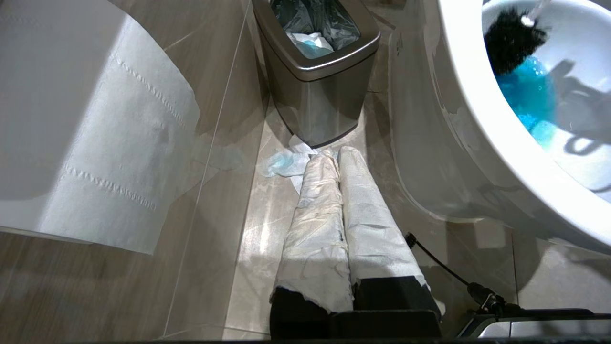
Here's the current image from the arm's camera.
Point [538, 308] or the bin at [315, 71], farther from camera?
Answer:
Point [538, 308].
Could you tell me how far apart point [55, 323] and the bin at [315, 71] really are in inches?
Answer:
About 17.4 inches.
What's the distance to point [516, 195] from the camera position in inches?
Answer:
About 12.5 inches.
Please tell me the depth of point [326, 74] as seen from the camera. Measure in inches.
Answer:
About 20.6 inches.
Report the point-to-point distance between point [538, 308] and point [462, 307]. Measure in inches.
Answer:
About 6.0 inches.
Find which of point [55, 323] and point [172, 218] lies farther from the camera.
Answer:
Point [172, 218].
